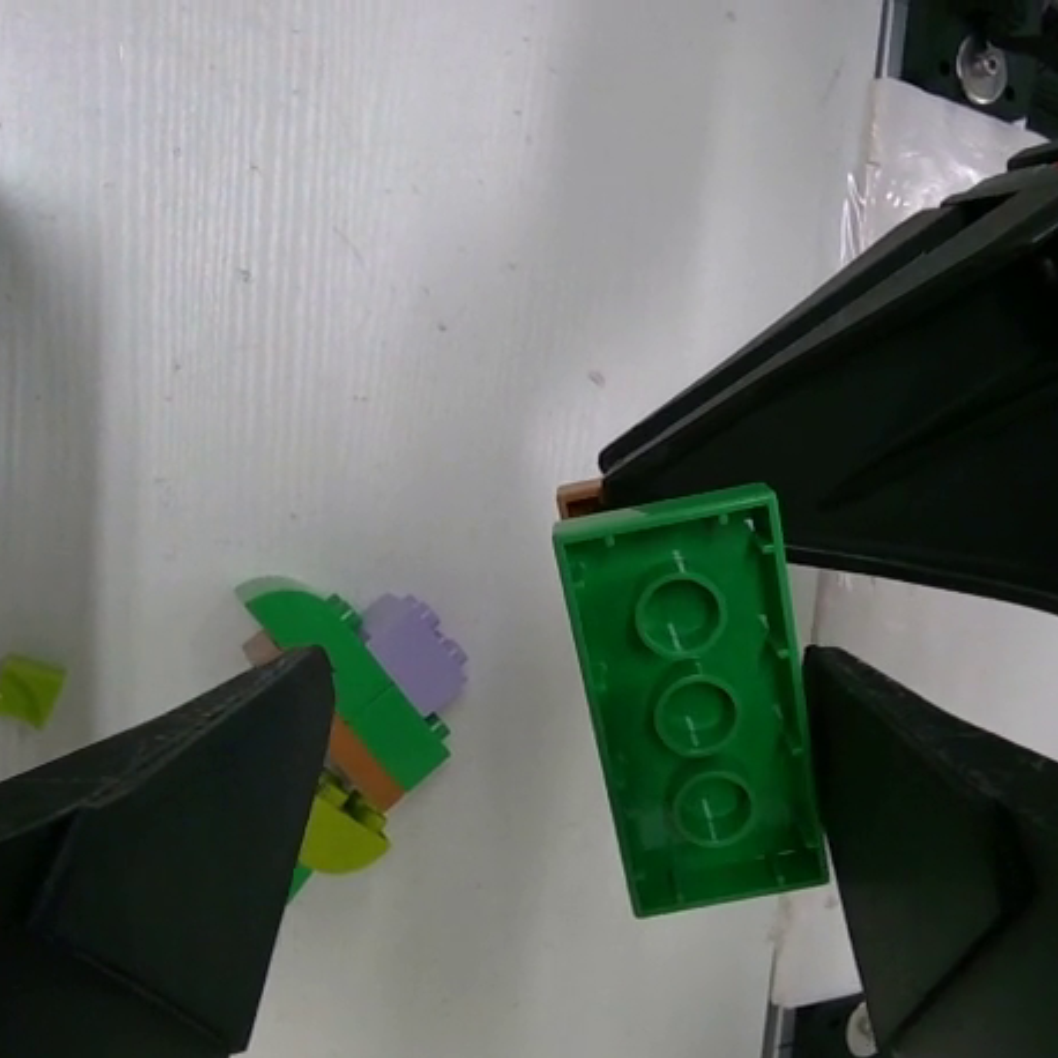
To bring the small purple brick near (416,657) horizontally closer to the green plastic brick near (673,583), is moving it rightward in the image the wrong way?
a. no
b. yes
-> a
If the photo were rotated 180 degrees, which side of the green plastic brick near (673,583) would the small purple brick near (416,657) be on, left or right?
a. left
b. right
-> b
